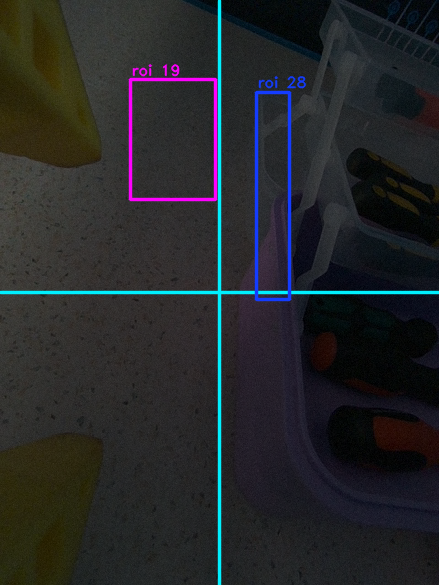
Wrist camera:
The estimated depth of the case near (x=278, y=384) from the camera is 12.6 cm.
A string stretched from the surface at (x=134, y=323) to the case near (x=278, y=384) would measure 9.7 cm.
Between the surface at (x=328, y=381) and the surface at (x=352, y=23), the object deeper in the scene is the surface at (x=352, y=23).
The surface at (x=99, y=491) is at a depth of 14.6 cm.
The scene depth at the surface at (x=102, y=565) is 13.3 cm.
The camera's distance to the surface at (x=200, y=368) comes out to 19.3 cm.
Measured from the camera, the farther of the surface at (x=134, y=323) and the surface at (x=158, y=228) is the surface at (x=158, y=228).
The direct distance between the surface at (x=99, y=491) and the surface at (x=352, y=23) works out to 32.1 cm.
